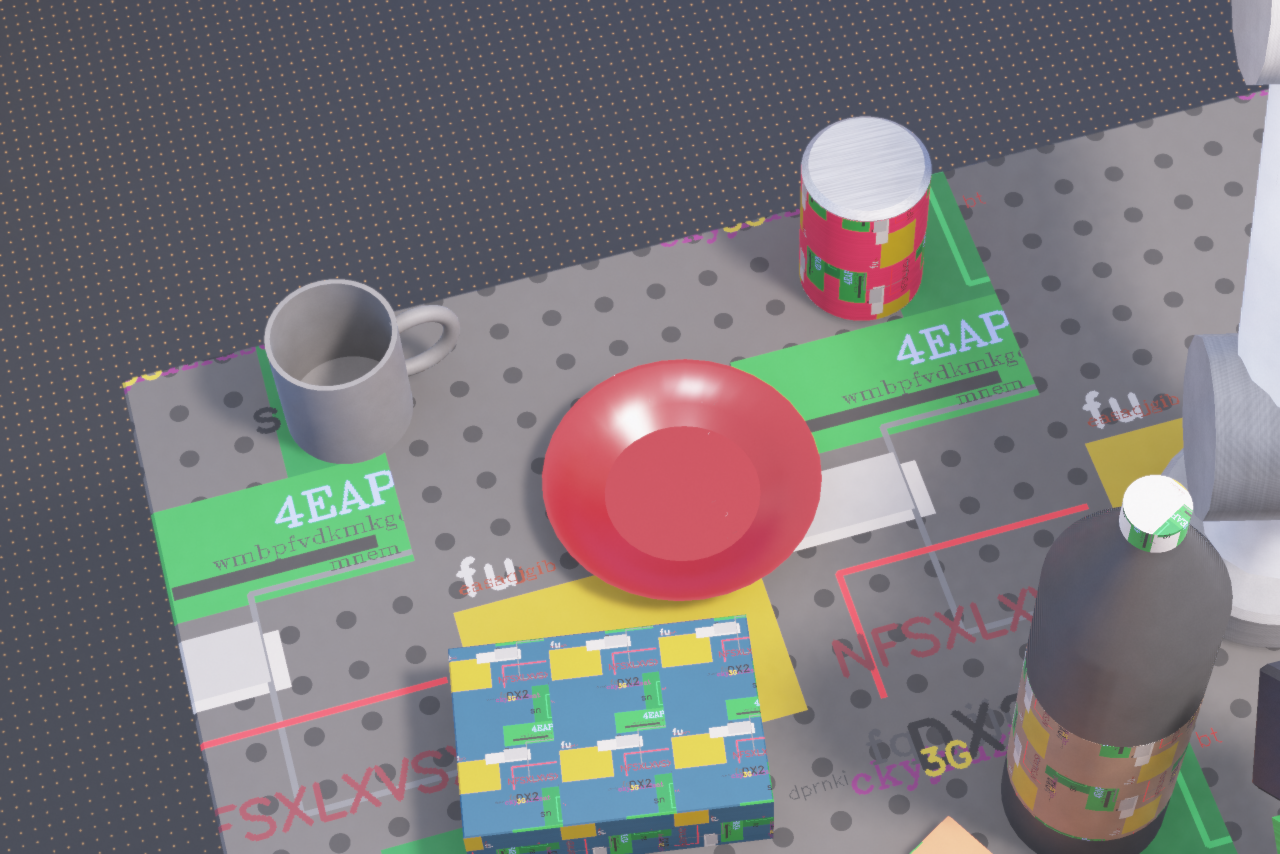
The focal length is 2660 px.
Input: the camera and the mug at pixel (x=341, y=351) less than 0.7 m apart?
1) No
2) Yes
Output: 1
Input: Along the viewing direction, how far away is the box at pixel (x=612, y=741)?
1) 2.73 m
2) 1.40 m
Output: 2
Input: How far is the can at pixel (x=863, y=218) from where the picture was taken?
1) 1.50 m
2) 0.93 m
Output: 1
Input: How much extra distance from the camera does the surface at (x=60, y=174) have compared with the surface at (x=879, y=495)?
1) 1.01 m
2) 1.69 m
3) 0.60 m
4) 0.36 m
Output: 1
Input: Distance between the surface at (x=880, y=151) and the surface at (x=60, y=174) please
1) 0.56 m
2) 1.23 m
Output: 2
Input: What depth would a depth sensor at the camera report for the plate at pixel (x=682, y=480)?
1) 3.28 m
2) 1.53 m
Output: 2
